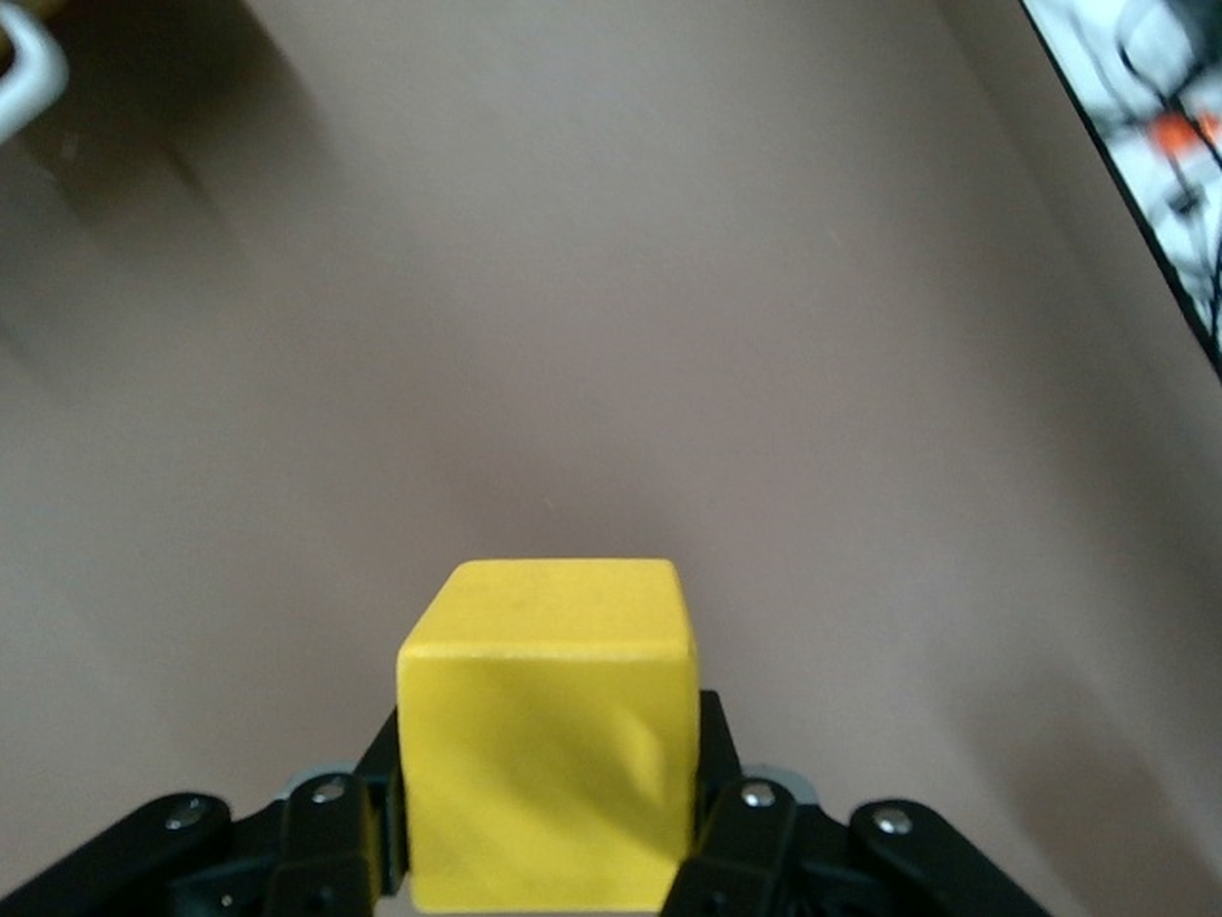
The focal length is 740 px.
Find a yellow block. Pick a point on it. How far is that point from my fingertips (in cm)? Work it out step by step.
Where the fingertips would meet: at (567, 730), depth: about 16.4 cm
Yellow block: at (548, 686), depth: about 12.2 cm
Forward = object depth - fingertip depth = 12.2 - 16.4 = -4.2 cm
Right of the fingertips: about 0.0 cm
Down from the fingertips: about -2.2 cm
Straight-line distance = sqrt(forward^2 + right^2 + down^2) = sqrt((-4.2)^2 + 0.0^2 + (-2.2)^2) = 4.7 cm
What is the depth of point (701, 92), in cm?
45.8
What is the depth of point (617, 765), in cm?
12.4
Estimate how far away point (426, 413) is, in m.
0.50
